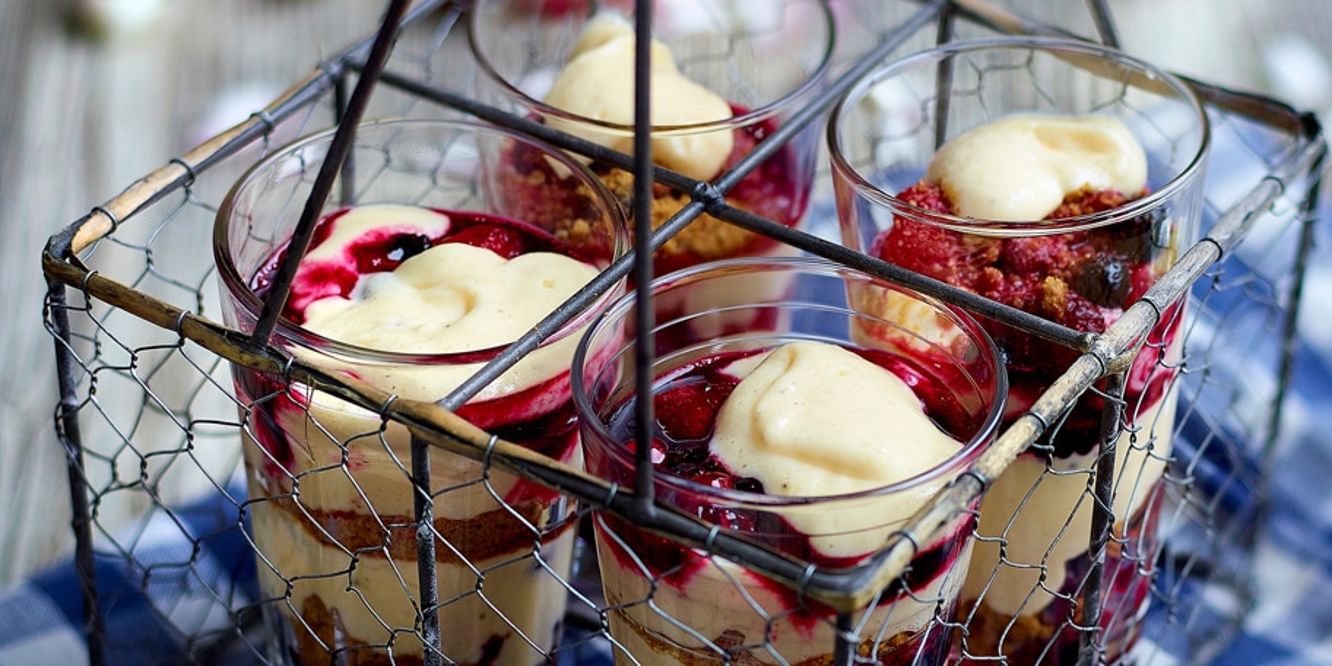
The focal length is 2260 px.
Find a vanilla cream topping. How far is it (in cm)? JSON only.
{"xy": [446, 307], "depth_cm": 45.5}
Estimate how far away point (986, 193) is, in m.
0.47
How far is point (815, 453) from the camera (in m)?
0.41
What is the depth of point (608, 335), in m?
0.44
